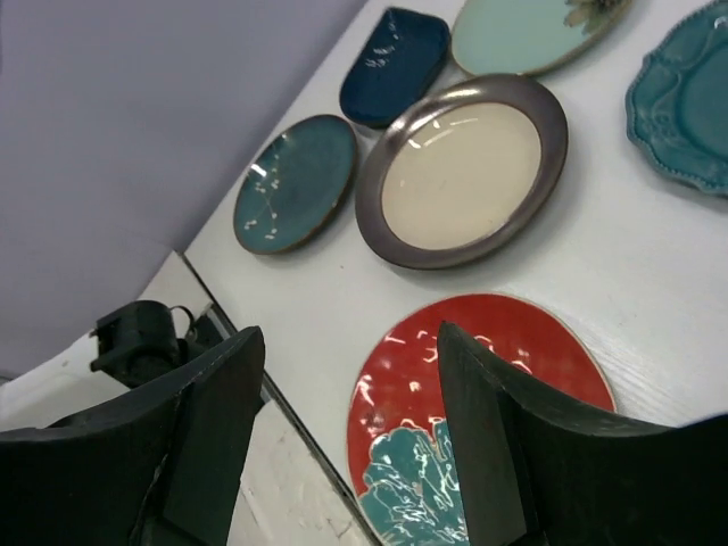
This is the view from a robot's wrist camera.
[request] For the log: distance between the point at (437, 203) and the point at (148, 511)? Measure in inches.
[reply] 16.7 in
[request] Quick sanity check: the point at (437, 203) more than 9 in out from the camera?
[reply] Yep
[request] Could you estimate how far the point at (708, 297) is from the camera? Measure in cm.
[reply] 29.5 cm
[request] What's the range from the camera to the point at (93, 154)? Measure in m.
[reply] 0.625 m
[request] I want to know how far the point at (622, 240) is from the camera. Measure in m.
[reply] 0.342 m
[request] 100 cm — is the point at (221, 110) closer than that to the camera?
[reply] Yep
